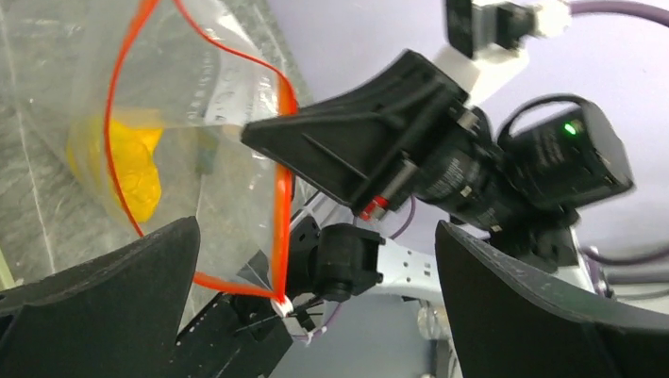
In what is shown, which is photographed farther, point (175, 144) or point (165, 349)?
point (175, 144)

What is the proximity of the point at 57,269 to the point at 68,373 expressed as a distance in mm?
337

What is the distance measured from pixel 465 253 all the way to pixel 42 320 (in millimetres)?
99

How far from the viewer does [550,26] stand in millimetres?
219

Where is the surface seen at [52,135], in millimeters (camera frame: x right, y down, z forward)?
(-260, -50, 369)

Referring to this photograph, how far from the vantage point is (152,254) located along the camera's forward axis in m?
0.11

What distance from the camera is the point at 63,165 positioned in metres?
0.37

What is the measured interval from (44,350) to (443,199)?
245 mm

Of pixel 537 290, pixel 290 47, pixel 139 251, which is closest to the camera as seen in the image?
pixel 537 290

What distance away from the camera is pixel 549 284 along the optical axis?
88 mm

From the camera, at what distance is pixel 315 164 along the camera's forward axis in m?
0.25

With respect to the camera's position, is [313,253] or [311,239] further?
[311,239]

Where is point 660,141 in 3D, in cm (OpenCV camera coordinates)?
(45.0, -6.5, 55.7)

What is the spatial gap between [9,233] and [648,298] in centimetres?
80.5

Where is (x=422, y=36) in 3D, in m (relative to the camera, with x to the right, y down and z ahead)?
(0.133, -0.233, 0.614)

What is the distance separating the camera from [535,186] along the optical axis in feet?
0.87

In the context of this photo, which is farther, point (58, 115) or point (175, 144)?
point (175, 144)

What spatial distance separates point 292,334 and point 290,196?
0.34m

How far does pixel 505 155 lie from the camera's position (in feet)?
0.90

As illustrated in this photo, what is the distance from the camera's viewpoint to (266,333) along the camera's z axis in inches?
20.39

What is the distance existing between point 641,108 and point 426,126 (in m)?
0.48

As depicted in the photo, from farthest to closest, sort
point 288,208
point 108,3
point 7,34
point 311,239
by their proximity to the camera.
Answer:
point 311,239 → point 108,3 → point 7,34 → point 288,208

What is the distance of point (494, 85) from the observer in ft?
0.79
